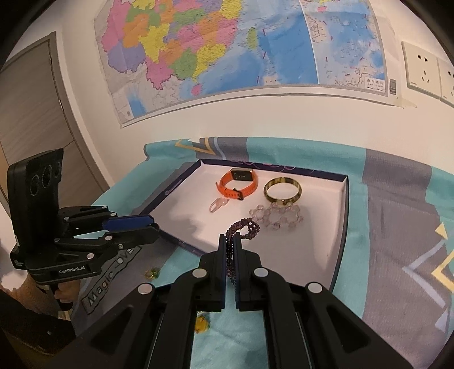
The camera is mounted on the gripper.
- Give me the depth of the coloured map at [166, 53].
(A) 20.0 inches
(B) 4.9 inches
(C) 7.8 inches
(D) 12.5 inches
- D
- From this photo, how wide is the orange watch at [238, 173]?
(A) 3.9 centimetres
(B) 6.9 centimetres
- B
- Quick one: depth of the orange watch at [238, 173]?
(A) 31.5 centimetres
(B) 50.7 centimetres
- A
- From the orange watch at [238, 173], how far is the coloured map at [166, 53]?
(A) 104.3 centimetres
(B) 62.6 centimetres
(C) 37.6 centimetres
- C
